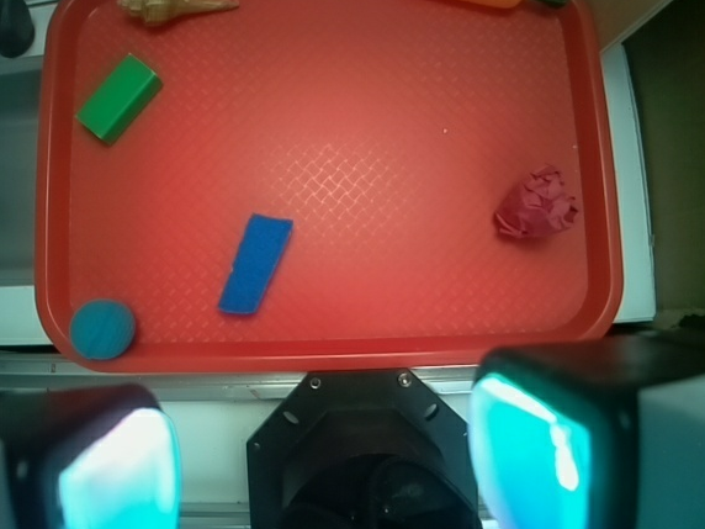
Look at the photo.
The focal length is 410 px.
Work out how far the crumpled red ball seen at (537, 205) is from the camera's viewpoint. 26.5 cm
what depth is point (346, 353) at 26.7 cm
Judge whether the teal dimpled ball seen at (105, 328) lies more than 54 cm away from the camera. No
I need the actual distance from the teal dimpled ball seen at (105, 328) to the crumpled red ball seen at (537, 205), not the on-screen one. 29.0 cm
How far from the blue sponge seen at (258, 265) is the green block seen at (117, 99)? 15.3 cm
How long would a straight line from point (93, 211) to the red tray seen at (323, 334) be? 18.4 cm
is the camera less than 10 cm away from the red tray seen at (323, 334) No
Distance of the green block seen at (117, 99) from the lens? 26.5 cm
